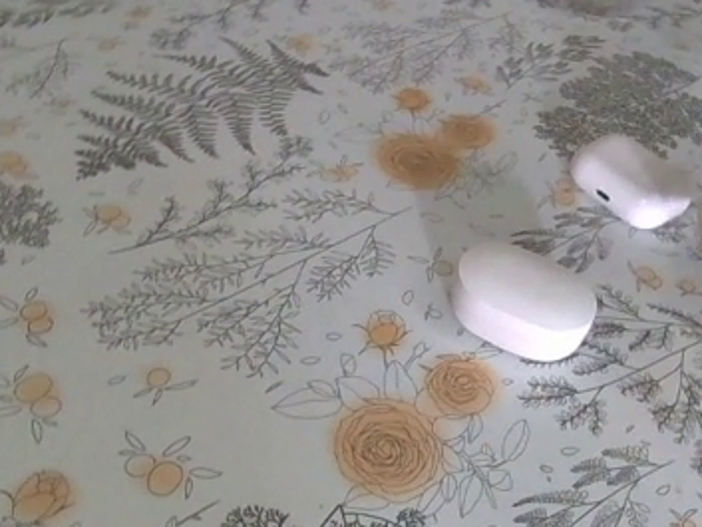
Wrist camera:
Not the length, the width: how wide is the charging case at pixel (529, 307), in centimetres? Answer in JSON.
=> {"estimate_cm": 5.6}
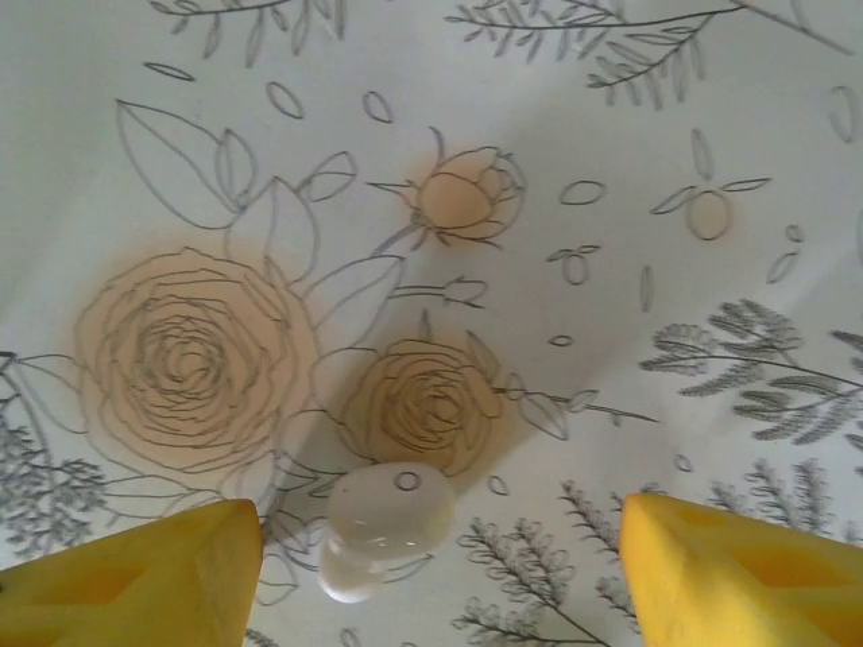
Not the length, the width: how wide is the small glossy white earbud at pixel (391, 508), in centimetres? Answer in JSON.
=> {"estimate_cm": 1.8}
